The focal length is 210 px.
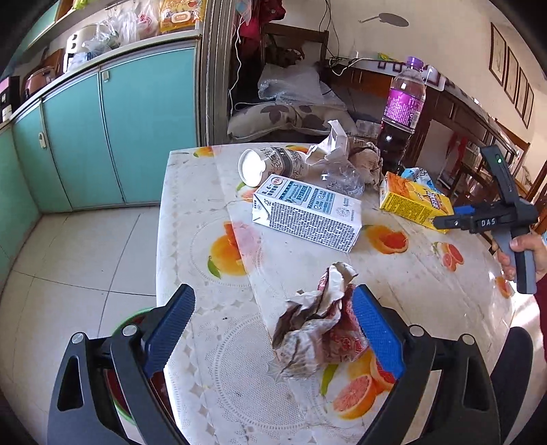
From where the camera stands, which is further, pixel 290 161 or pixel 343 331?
pixel 290 161

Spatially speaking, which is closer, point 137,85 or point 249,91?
point 137,85

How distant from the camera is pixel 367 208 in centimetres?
28.1

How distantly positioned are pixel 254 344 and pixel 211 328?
0.034 m

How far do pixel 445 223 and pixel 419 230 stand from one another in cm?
5.3

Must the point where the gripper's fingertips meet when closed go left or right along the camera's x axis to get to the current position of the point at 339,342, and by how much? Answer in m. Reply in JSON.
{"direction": "right", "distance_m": 0.045}

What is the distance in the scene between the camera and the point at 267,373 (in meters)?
0.121

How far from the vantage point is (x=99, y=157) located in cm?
65.5

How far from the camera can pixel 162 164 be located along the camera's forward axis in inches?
29.99

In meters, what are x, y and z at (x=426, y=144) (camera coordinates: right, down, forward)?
(1.316, -0.743, 1.343)

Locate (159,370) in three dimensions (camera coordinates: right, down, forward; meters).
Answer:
(-0.044, 0.053, 0.058)

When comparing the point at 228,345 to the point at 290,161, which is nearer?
the point at 228,345

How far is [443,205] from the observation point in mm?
251

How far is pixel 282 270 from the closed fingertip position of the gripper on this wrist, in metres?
0.058

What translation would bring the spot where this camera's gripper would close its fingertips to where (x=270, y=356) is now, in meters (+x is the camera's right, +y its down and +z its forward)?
(-0.002, 0.055, 0.000)

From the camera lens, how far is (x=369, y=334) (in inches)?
3.27

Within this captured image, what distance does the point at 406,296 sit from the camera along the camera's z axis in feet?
0.582

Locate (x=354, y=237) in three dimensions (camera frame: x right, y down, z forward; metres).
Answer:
(0.077, 0.007, 0.192)

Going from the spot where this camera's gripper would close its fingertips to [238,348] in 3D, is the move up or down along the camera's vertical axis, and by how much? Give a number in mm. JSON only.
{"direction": "down", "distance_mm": 50}

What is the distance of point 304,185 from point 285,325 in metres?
0.152

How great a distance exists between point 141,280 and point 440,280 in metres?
0.817

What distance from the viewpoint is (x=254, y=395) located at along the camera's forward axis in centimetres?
10.8

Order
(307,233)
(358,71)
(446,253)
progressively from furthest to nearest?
(358,71), (446,253), (307,233)

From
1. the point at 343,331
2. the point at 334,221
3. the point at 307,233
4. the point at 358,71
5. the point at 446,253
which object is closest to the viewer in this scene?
the point at 343,331

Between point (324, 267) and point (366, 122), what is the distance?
105.3 cm

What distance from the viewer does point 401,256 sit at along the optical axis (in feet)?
0.716

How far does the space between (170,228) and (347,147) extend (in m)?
0.235
